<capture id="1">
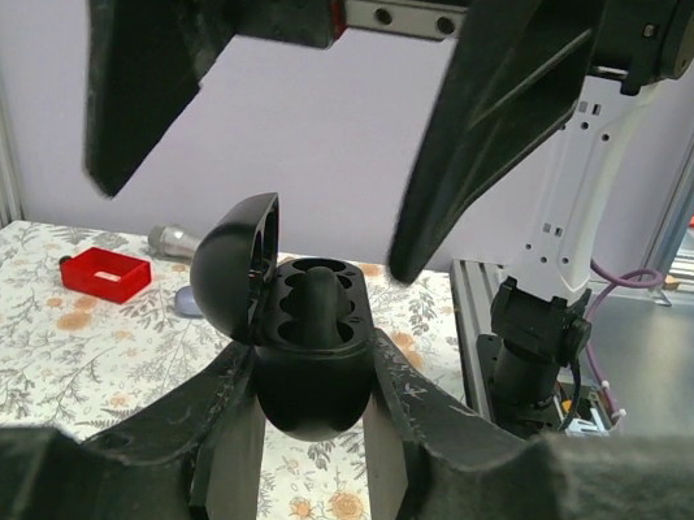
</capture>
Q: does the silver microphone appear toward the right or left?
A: left
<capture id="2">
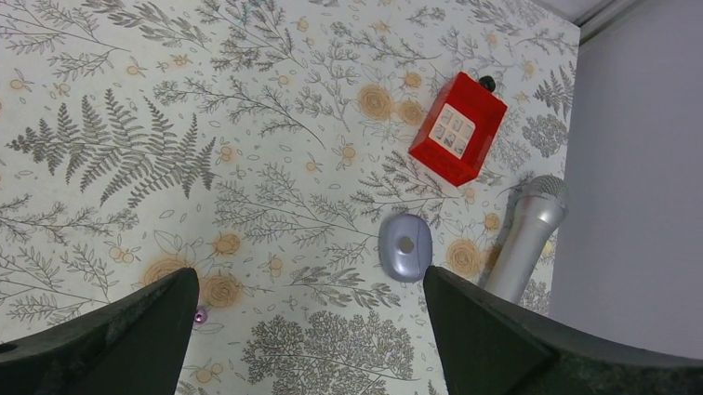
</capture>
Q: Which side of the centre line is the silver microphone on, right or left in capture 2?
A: right
